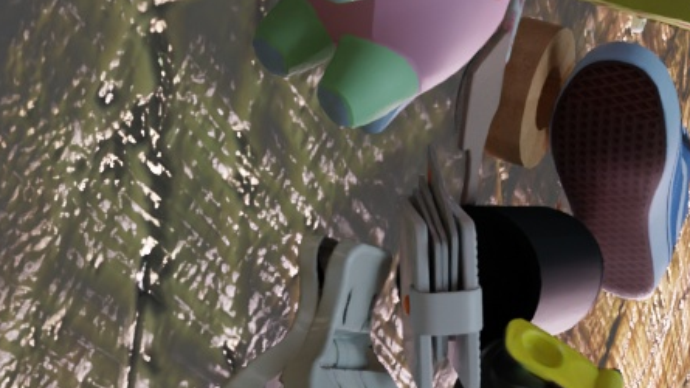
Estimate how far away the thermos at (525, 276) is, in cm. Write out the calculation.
Opposite edges: (486, 205), (486, 348)
Physical span across the line of sight ≈ 8.9 cm
Apparent span = 348 - 205 = 143 px
Focal length ≈ 1420 px
Depth = focal length * physical span / apparent span = 1420 * 8.9 / 143 = 88.4 cm
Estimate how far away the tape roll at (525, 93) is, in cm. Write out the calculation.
Opposite edges: (553, 22), (509, 163)
Physical span across the line of sight ≈ 9.4 cm
Apparent span = sqrt((553 - 509)^2 + (163 - 22)^2) = 148 px
Depth = focal length * physical span / apparent span = 1420 * 9.4 / 148 = 90.2 cm
